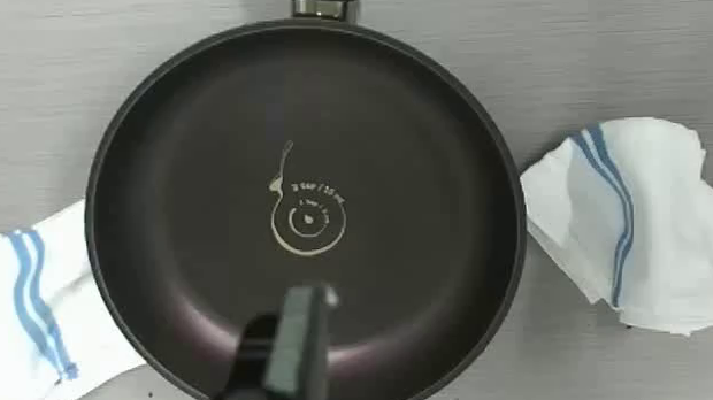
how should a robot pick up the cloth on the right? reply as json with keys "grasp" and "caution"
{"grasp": "pinch a raised fold of the fabric and lift straight up", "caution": "it's soft and will droop, so keep a firm hold and avoid snagging the pan"}
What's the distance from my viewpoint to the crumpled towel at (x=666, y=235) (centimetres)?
64.5
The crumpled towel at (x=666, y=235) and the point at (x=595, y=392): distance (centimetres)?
15.1
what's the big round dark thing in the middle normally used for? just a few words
frying or cooking food
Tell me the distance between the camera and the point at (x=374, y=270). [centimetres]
66.7
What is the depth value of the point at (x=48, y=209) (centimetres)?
67.2
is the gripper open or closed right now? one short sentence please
it's hard to tell, since only a blurry part of it shows at the bottom.
